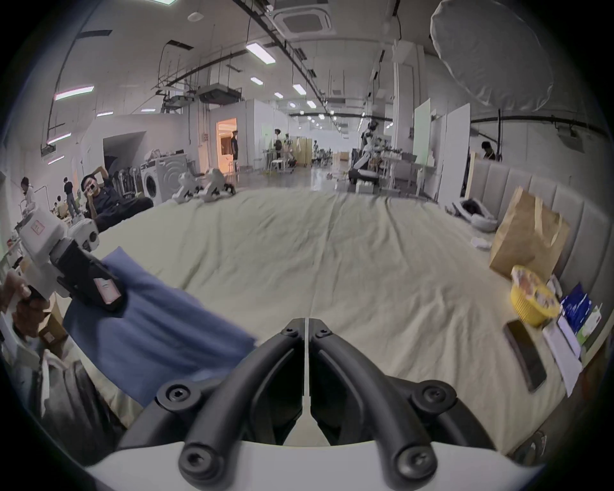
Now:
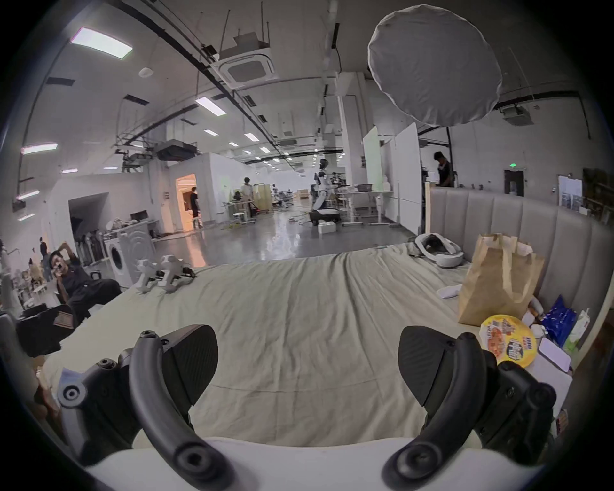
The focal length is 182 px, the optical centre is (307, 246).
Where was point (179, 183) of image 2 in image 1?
[219, 127]
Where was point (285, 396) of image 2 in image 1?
[325, 276]
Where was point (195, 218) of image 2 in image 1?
[232, 160]
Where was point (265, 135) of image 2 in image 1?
[313, 90]
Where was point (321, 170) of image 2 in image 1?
[369, 130]
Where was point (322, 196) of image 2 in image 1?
[365, 157]
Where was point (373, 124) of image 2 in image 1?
[426, 97]
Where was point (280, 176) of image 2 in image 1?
[322, 135]
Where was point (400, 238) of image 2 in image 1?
hidden
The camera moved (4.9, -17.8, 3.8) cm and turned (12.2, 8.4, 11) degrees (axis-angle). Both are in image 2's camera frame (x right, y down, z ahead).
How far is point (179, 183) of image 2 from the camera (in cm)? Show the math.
Same point in image 1: (219, 127)
Lens distortion: too large to triangulate
Depth ≈ 615.4 cm
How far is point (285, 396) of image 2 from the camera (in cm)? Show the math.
Same point in image 1: (325, 276)
Lens distortion: too large to triangulate
Depth ≈ 28.6 cm
